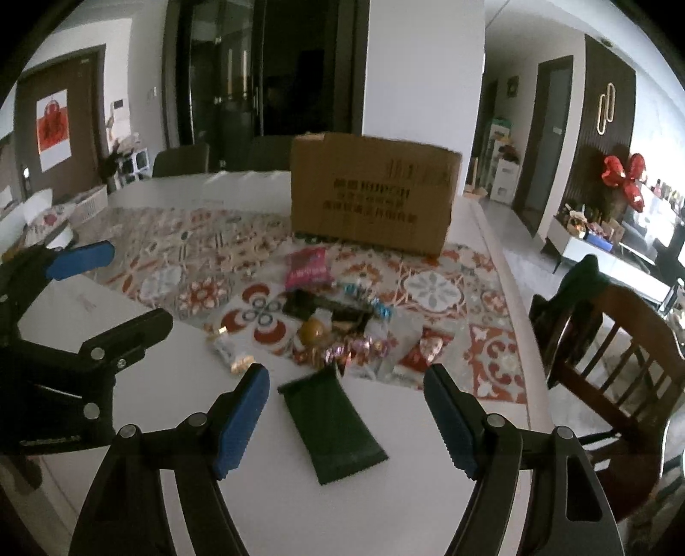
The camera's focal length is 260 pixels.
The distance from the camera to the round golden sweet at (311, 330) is 24 cm.
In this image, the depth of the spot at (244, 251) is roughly 37 cm.
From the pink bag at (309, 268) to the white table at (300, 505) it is 25 cm.
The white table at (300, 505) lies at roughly 14 cm from the camera.
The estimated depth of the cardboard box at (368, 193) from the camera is 33 cm.
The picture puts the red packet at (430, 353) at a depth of 22 cm.
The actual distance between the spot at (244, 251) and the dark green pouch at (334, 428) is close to 29 cm.
